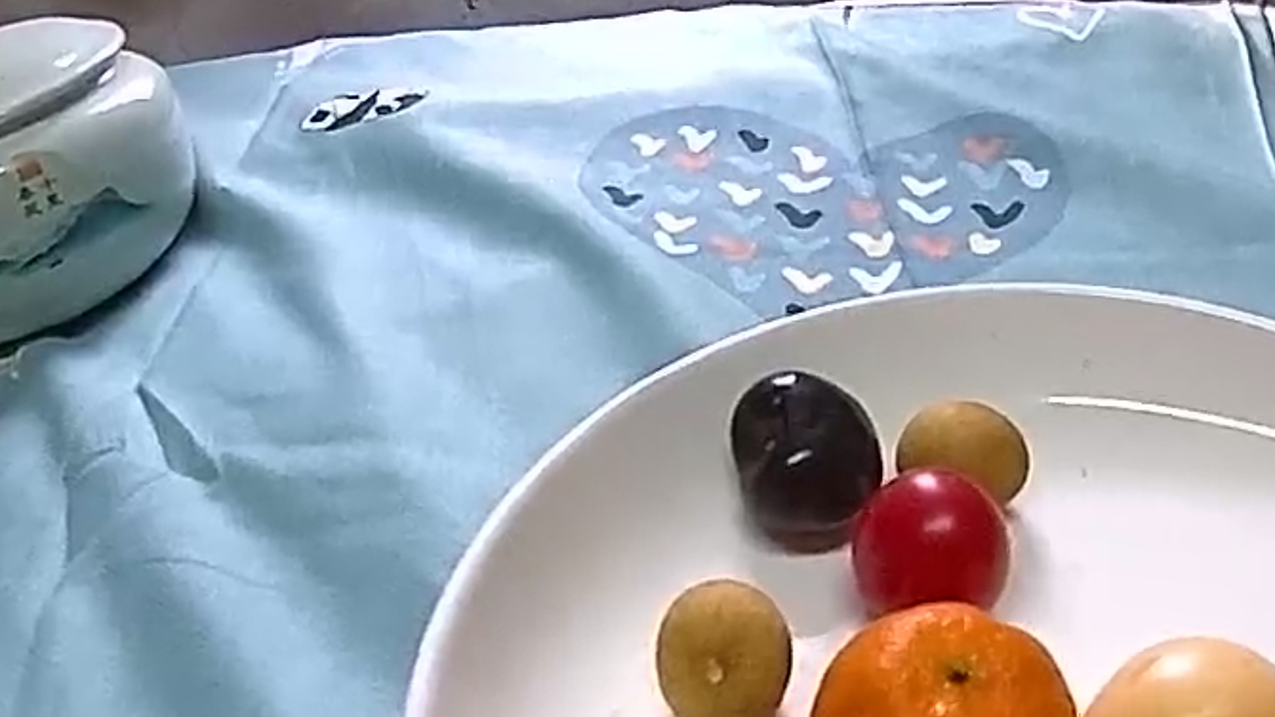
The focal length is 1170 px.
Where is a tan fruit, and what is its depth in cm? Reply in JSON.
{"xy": [721, 651], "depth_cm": 20.1}
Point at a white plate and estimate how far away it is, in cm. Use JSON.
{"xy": [1239, 479], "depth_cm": 25.7}
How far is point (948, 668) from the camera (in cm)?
17.8
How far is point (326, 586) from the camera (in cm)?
25.2
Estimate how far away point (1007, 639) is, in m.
0.183
